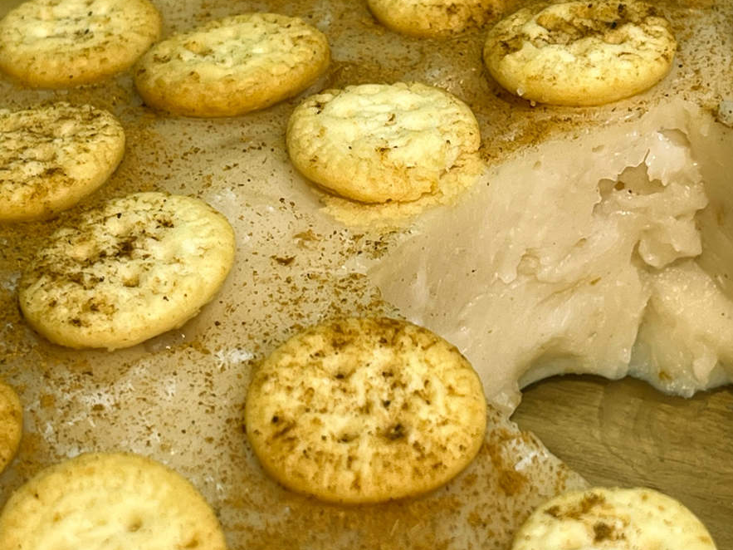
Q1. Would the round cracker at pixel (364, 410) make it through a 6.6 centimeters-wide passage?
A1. yes

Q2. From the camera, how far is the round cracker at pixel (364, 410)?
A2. 31.6 centimeters

